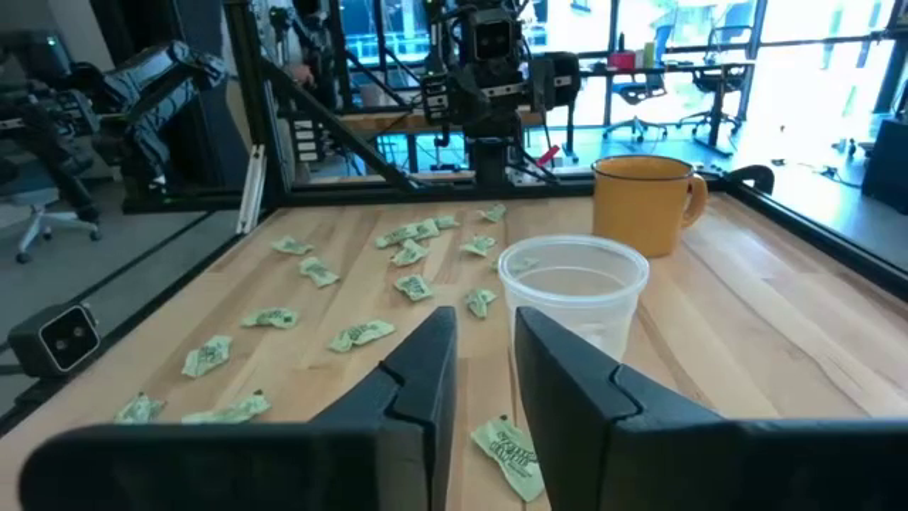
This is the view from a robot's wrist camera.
Taking x as the pixel column, increasing rightward, which object would argmax over x return: the pale green sachet at (x=253, y=405) or the translucent whitish cup?
A: the pale green sachet B: the translucent whitish cup
B
Would a small move of the gripper to the camera's right take it farther from the translucent whitish cup?
A: yes B: no
B
If the robot must leave behind whichever item appears nearer the bottom of the photo, which of the pale green sachet at (x=253, y=405) or the translucent whitish cup does it take?
A: the translucent whitish cup B: the pale green sachet
A
